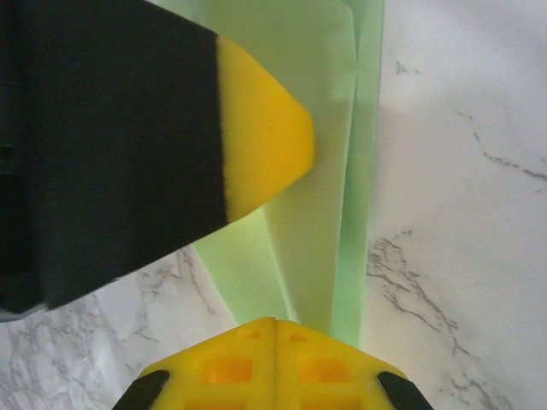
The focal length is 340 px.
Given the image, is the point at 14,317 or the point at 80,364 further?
the point at 80,364

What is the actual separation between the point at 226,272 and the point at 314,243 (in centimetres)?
3.8

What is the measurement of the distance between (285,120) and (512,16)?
54 mm

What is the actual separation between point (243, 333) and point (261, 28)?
9.5cm

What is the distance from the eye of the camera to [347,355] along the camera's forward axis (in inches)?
2.75

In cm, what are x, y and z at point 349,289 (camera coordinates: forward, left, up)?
(9.4, -2.1, -2.3)

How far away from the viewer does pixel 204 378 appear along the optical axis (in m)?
0.07

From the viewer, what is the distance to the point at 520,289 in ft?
0.24

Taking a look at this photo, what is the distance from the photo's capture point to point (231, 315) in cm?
12.0

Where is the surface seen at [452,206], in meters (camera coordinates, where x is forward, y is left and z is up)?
(0.079, -0.043, 0.000)

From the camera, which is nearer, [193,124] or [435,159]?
[193,124]

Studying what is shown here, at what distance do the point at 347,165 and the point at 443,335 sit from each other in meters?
0.05

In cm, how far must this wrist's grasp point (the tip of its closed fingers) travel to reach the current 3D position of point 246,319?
2.5

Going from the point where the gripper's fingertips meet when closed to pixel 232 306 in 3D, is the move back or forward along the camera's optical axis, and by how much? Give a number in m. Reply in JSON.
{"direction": "forward", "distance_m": 0.026}

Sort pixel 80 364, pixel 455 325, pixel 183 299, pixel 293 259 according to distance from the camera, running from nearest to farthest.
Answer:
1. pixel 455 325
2. pixel 293 259
3. pixel 183 299
4. pixel 80 364

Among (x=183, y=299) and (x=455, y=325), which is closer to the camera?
(x=455, y=325)

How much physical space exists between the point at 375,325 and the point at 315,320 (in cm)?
1.8

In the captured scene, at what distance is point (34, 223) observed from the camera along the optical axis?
0.06 metres

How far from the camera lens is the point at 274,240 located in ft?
0.35

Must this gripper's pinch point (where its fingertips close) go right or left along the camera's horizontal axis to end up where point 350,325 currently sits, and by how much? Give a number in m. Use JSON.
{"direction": "right", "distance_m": 0.021}

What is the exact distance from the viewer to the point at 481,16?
76mm

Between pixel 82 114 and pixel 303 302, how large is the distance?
0.08 meters

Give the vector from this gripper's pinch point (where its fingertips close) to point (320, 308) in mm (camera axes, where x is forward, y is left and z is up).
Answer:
(5, -13, 6)

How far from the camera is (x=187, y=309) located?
13.3cm

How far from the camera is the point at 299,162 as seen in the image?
85 millimetres

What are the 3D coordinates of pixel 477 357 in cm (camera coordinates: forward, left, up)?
(7.7, -4.7, -3.4)

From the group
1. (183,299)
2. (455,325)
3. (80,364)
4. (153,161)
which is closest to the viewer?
(153,161)
